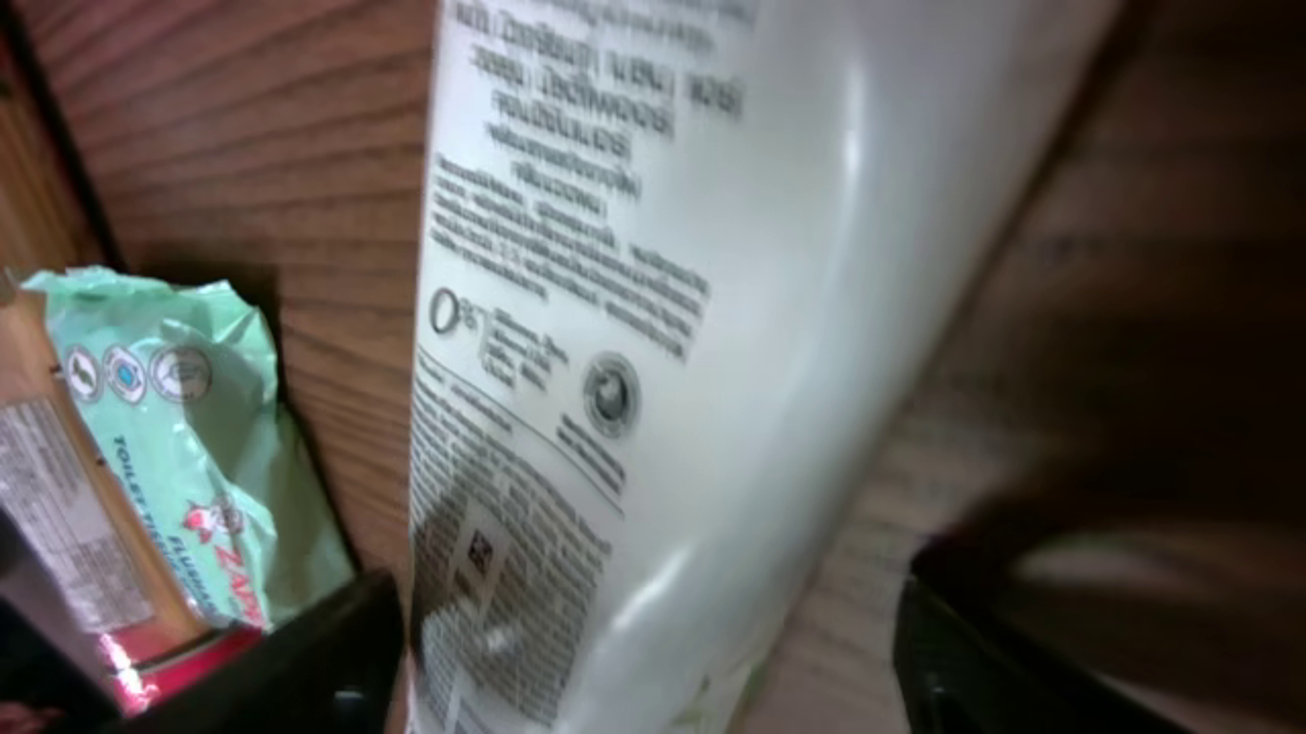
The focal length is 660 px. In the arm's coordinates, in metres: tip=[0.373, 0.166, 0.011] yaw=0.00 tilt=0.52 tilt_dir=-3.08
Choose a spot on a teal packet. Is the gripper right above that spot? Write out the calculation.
Teal packet: at (166, 347)
Spot straight below the gripper: (712, 520)
Offset right in the picture ~ -0.131 m
Offset up in the picture ~ 0.009 m
Picture right, in the arm's axes = (cos(yaw), sin(yaw)) = (cos(0.00), sin(0.00)) = (1.000, 0.000)
Picture up, in the arm's axes = (-sin(yaw), cos(yaw)) = (0.000, 1.000)
Move = offset right * picture right + offset up * picture up = -0.131 * (1.000, 0.000) + 0.009 * (0.000, 1.000) = (-0.131, 0.009) m
New position = tip + move = (0.373, 0.166) + (-0.131, 0.009) = (0.242, 0.175) m
Length of the move = sqrt((-0.131)**2 + 0.009**2) = 0.131 m
Lined up (within 0.02 m)? 0.131 >= 0.02, so no
